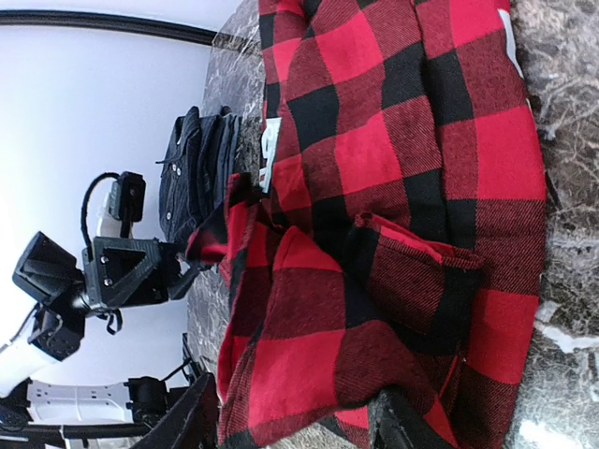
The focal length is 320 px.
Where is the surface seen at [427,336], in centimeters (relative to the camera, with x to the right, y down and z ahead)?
(6.1, 5.0, 12.9)

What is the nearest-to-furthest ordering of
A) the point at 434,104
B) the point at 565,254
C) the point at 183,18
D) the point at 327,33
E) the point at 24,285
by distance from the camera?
the point at 565,254 < the point at 434,104 < the point at 327,33 < the point at 24,285 < the point at 183,18

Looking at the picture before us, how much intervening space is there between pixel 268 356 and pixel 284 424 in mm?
27

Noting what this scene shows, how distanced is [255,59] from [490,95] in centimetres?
34.5

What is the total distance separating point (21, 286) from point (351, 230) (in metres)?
0.363

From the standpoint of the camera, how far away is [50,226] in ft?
1.856

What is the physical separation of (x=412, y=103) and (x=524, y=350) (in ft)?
0.409

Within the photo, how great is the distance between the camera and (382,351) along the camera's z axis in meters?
0.098

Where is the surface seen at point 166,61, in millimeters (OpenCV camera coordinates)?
(-292, -382, 644)

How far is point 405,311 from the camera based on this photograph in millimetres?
136

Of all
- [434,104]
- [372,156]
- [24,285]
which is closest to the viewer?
[434,104]

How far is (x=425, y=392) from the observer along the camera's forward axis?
8.7cm

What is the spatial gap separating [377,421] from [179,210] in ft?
1.457

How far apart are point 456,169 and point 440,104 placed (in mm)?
35

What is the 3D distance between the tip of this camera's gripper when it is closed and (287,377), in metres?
0.004

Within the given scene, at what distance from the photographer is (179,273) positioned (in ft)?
1.034

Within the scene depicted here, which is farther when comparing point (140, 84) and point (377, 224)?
point (140, 84)

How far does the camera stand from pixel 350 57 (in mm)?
183

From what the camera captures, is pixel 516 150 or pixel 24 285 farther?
pixel 24 285

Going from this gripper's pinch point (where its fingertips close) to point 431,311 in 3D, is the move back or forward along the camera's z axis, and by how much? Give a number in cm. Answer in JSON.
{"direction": "forward", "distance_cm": 3.4}

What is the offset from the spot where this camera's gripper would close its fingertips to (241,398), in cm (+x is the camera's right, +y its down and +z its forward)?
(-1.7, 0.7, 0.3)

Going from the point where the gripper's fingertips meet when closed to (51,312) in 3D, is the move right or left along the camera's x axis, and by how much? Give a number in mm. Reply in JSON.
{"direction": "left", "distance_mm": 283}

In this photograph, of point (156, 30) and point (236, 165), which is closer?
point (236, 165)

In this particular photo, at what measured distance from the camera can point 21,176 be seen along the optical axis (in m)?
0.518

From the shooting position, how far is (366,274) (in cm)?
15.6

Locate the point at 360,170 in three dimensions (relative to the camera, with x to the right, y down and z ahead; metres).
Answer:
(0.039, -0.030, 0.173)

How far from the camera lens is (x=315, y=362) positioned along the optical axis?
99 millimetres
